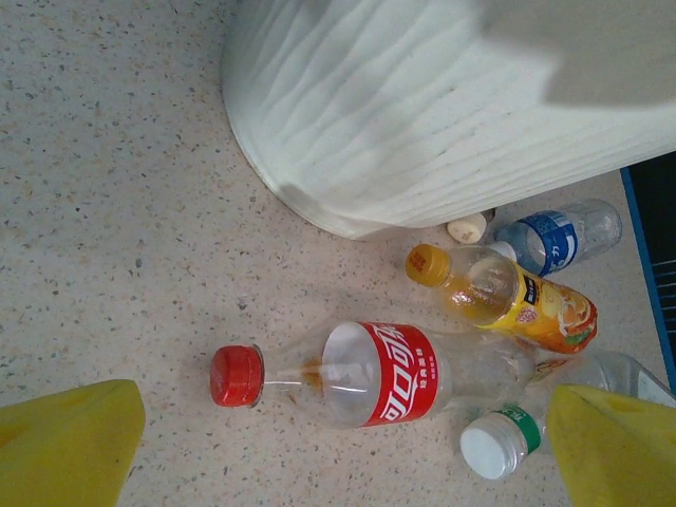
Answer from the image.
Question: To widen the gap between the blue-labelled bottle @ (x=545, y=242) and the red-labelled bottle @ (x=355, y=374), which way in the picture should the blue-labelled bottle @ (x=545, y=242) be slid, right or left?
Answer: right

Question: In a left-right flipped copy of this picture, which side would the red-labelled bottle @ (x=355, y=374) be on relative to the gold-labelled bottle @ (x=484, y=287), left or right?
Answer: right

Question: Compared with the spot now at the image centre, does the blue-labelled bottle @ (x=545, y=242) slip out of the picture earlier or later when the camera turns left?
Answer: earlier

